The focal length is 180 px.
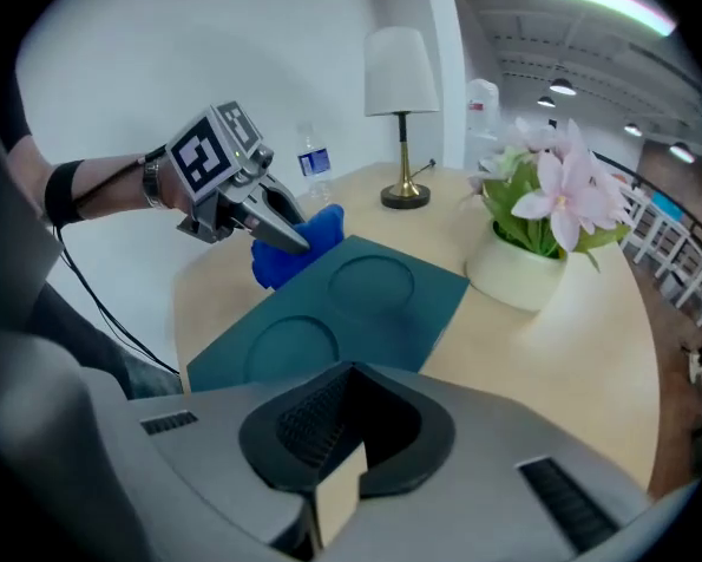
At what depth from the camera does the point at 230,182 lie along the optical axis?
0.475ft

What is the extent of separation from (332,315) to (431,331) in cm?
8.0

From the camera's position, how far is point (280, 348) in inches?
5.55

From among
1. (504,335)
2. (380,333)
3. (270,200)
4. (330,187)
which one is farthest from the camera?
(330,187)

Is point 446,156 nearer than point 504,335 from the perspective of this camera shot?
No

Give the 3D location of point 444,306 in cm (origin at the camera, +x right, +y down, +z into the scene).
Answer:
(7.4, 2.1, 13.1)

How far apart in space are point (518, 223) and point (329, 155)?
0.732 m

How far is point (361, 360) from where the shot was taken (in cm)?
12.8

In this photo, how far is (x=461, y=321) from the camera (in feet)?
0.613

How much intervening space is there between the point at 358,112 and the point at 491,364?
96.8 centimetres

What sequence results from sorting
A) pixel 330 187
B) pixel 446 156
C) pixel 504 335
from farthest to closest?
pixel 446 156 > pixel 330 187 > pixel 504 335

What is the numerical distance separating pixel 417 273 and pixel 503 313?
13.6 centimetres

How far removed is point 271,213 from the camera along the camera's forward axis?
188 millimetres

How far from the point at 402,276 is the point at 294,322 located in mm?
106

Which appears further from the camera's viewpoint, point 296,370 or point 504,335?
point 504,335

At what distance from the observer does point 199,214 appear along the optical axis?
0.148 metres

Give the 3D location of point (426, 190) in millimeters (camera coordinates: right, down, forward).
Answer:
(192, -230, 402)

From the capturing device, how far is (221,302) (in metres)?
0.292

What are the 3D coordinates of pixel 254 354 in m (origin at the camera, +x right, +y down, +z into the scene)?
(-0.085, 0.065, 0.142)

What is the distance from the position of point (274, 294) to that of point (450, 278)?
0.168 m

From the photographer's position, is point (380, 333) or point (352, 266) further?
point (352, 266)

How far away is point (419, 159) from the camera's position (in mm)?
911

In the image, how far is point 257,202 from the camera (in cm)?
17.5
